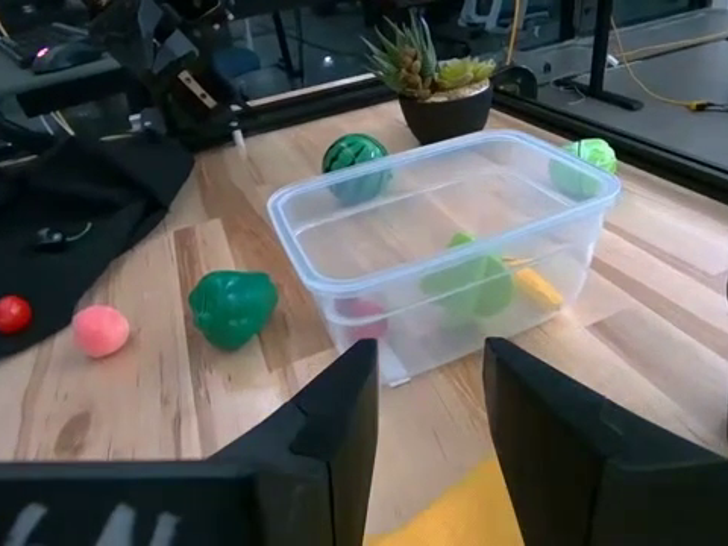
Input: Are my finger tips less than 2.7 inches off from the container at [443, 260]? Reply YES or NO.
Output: NO.
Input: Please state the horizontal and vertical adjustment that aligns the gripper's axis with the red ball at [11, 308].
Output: Move the gripper 27.7 centimeters left and 8.9 centimeters down.
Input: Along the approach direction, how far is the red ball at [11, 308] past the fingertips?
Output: Estimated 22.1 centimeters.
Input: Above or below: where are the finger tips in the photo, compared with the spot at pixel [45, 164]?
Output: In the photo, the finger tips are below the spot at pixel [45, 164].
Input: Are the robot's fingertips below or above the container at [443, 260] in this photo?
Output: The robot's fingertips appear below the container at [443, 260] in the photo.
